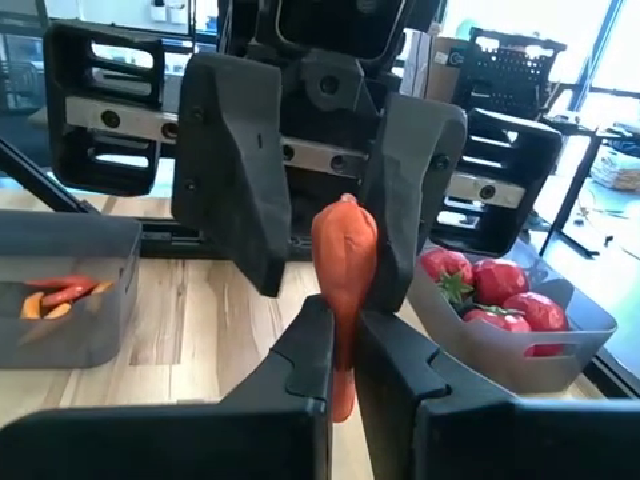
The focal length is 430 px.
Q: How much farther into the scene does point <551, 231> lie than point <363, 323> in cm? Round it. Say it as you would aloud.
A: two hundred ninety centimetres
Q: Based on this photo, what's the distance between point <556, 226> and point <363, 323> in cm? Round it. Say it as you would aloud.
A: three hundred thirty-six centimetres
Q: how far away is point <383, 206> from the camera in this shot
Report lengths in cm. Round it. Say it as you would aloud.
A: eleven centimetres
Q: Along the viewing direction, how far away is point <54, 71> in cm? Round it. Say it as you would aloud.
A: fourteen centimetres
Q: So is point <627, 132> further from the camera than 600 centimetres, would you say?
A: no
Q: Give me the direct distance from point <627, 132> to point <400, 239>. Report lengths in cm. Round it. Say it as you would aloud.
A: three hundred fourteen centimetres
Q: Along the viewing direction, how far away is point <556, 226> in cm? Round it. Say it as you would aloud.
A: three hundred three centimetres
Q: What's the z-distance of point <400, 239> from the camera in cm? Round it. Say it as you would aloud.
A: ten centimetres
